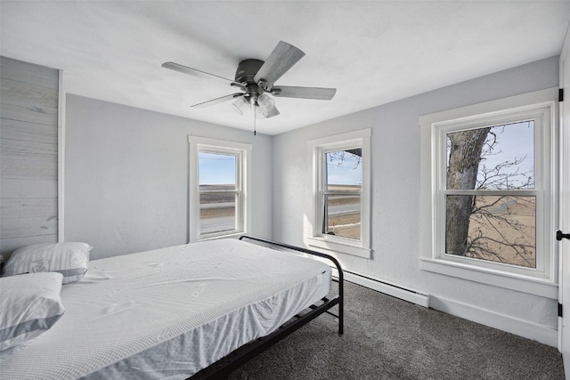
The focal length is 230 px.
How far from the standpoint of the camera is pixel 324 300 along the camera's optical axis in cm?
216

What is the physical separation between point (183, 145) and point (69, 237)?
5.37 ft

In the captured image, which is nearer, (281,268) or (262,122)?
(281,268)

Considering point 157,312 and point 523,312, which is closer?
point 157,312

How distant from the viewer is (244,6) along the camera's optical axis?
1.32 m

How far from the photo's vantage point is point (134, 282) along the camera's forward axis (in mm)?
1662

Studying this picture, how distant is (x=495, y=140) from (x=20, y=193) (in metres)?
4.18

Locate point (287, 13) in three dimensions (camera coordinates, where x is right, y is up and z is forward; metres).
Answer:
(0.01, 1.04, 1.38)

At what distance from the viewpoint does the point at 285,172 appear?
417 centimetres

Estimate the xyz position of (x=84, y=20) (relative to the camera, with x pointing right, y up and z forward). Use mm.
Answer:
(-1233, 1039, 1434)

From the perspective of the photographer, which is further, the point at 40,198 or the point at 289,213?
the point at 289,213

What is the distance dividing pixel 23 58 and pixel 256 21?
1.91 metres

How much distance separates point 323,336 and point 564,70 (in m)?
2.71

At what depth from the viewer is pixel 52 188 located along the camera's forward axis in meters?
1.98

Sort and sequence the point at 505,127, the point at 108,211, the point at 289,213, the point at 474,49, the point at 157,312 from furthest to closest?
the point at 289,213 > the point at 108,211 > the point at 505,127 > the point at 474,49 > the point at 157,312

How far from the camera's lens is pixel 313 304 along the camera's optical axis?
214 centimetres

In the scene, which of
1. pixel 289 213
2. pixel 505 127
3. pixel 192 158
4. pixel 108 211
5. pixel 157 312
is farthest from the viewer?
pixel 289 213

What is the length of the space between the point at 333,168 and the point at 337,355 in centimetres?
250

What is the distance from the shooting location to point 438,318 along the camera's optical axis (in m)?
2.31

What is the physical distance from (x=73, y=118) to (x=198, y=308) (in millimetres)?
2559

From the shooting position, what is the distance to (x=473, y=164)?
7.82ft

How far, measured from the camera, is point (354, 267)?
324 cm

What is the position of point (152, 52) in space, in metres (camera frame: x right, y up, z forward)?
(-1.00, 1.04, 1.77)
